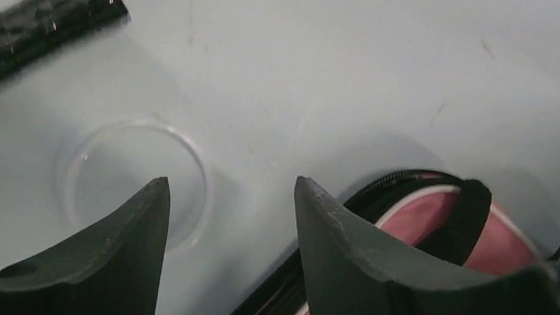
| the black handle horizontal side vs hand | Left |
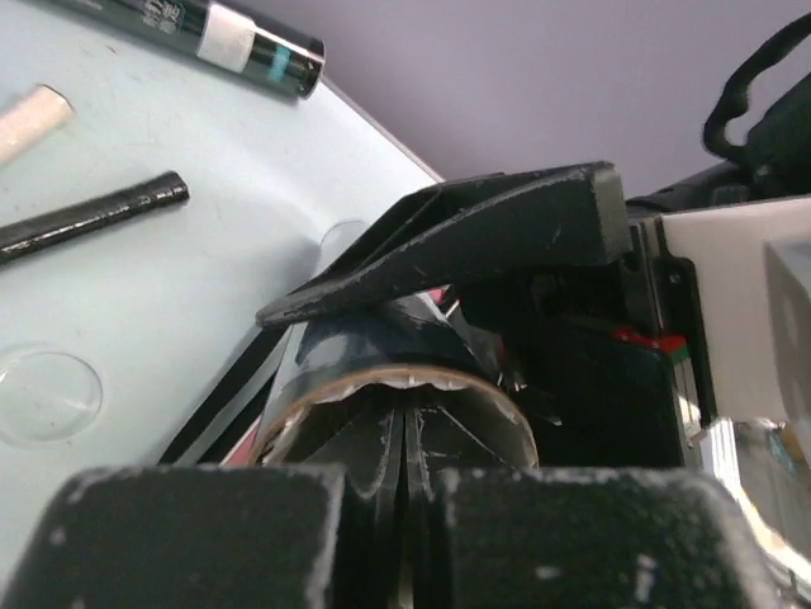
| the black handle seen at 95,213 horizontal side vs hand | Left |
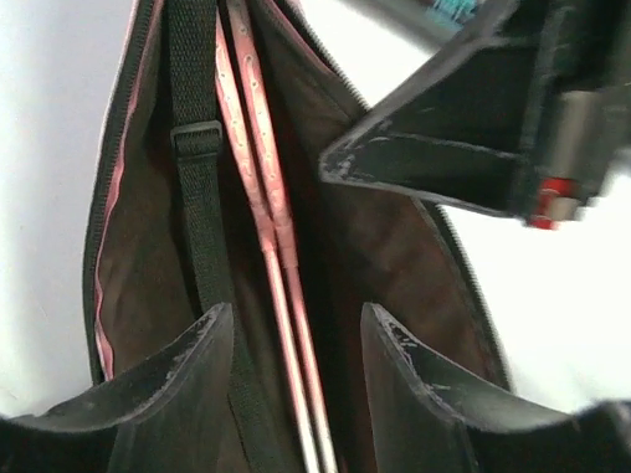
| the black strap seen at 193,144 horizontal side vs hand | Left |
